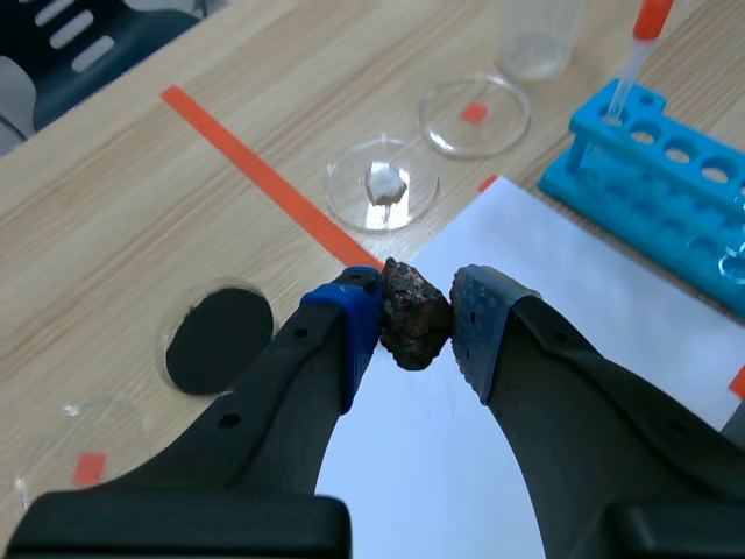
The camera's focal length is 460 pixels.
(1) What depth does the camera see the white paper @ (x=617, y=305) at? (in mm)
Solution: It's 297 mm away.
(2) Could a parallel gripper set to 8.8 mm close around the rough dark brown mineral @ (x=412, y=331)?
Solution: no
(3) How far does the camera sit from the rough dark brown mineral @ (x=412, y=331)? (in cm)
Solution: Close to 13.4 cm.
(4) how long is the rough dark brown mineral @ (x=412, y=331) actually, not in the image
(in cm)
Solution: It's 2.9 cm long.
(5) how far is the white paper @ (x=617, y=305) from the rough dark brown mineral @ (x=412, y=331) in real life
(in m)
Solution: About 0.219 m, straight-line.
